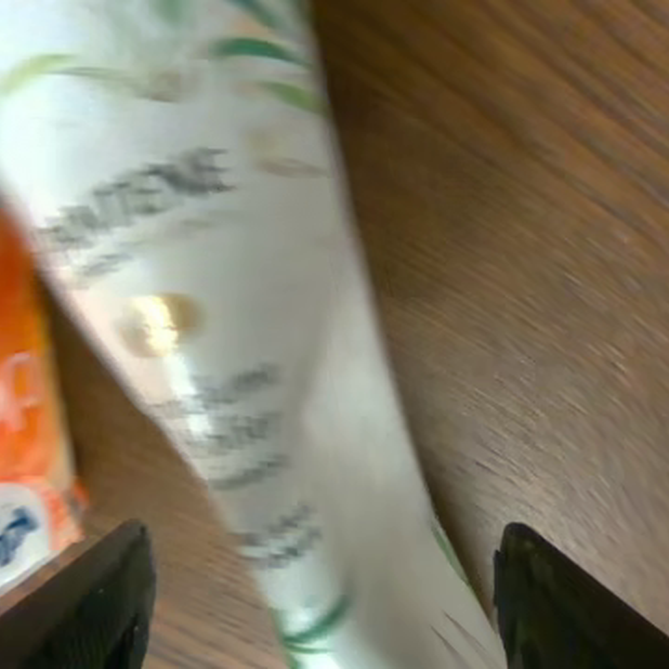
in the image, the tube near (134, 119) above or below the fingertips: above
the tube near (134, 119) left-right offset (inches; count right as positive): -1
